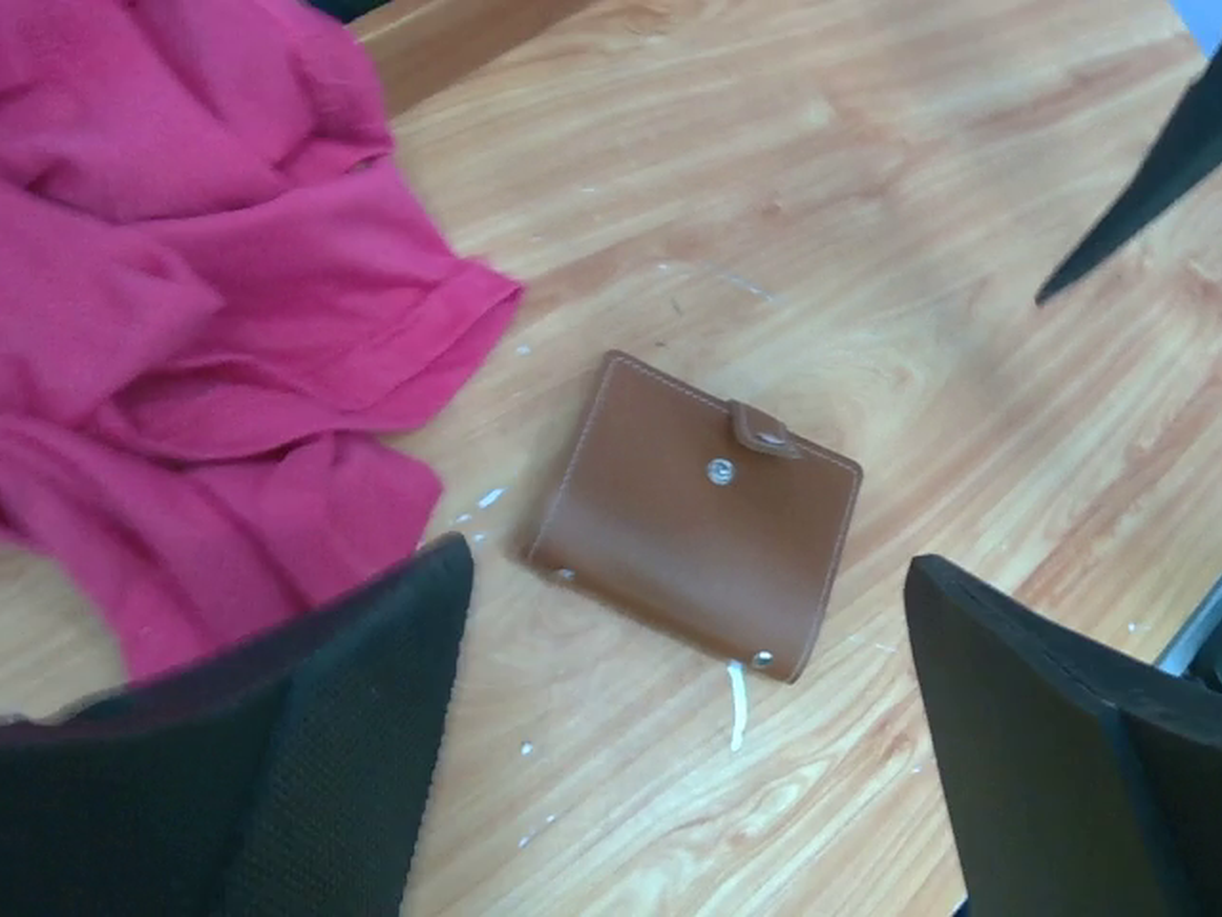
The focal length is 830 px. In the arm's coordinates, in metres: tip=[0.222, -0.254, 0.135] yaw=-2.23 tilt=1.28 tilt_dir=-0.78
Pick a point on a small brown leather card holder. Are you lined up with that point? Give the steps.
Small brown leather card holder: at (699, 507)
Where the gripper would land if it went straight down: (541, 662)
Error right in the image ≈ 0.045 m
Error up in the image ≈ 0.053 m
Image right, in the arm's axes = (cos(yaw), sin(yaw)) = (cos(-2.23), sin(-2.23)) = (-0.612, -0.790)
Image up, in the arm's axes = (-sin(yaw), cos(yaw)) = (0.790, -0.612)
Move = error right × image right + error up × image up = 0.045 × (-0.612, -0.790) + 0.053 × (0.790, -0.612) = (0.014, -0.068) m
Goal = tip + move = (0.222, -0.254) + (0.014, -0.068) = (0.236, -0.322) m
Length of the move = √(0.014² + (-0.068)²) = 0.069 m
Lined up (within 0.02 m)? 0.069 ≥ 0.02, so no
